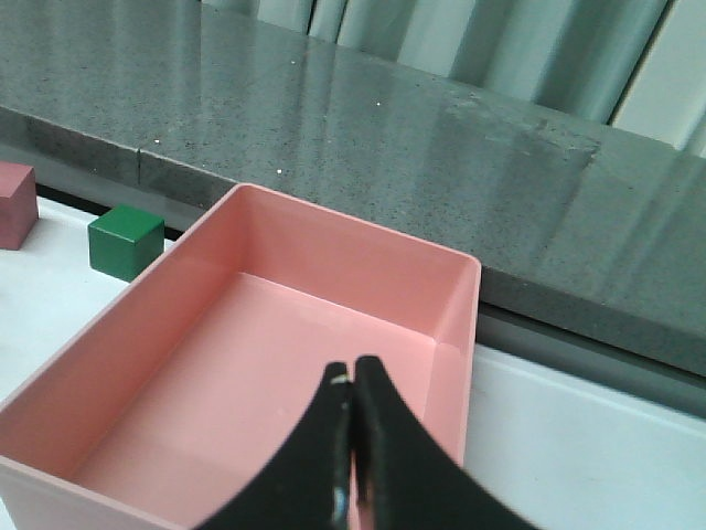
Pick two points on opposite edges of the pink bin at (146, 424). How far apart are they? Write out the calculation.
Physical size ≈ 26.7 cm
Edge pixels: (53, 357), (470, 357)
Size in the image = 470 - 53 = 417 px
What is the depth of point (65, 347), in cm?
31.3
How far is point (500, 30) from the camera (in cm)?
103.4
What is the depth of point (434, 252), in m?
0.490
